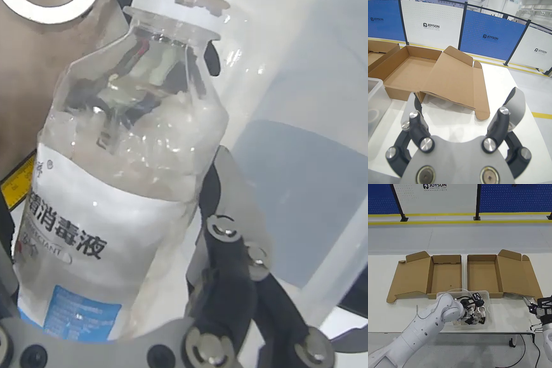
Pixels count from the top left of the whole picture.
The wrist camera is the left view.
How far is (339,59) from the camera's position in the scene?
0.181 m

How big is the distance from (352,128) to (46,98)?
17.5 centimetres

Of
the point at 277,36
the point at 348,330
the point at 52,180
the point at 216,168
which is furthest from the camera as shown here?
the point at 348,330

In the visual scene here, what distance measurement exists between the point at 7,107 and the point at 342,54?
0.594 ft

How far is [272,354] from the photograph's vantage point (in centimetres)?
8.2

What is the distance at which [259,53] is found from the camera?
166 mm

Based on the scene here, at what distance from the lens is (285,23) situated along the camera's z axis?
0.165m

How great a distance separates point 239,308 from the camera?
0.267 feet

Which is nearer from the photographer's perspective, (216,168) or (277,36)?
(216,168)

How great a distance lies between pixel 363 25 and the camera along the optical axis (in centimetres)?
17.8

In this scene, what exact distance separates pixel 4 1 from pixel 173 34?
3.18 inches

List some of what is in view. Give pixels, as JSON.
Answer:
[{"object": "clear plastic white-capped bottle", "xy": [134, 115]}]

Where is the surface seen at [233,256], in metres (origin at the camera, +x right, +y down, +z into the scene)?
(0.013, 0.020, 0.094)

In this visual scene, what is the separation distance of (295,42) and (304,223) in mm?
108

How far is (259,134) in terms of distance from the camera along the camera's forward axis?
18.3 centimetres

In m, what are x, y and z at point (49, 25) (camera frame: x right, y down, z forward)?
(-0.061, -0.074, 0.126)

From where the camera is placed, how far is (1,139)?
0.139m

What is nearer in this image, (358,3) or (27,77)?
(27,77)
